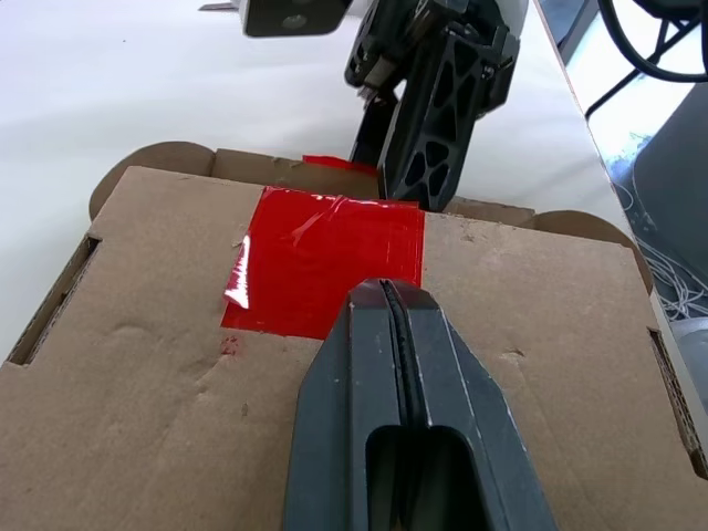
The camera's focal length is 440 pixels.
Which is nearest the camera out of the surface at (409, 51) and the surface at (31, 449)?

surface at (31, 449)

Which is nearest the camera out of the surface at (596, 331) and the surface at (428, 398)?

surface at (428, 398)

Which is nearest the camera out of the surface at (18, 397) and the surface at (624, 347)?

surface at (18, 397)

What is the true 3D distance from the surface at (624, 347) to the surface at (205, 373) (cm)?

9.3

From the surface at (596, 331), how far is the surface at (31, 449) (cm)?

11.6

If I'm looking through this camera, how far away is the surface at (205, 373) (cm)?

8.4

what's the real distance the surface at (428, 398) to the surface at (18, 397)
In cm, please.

7.2

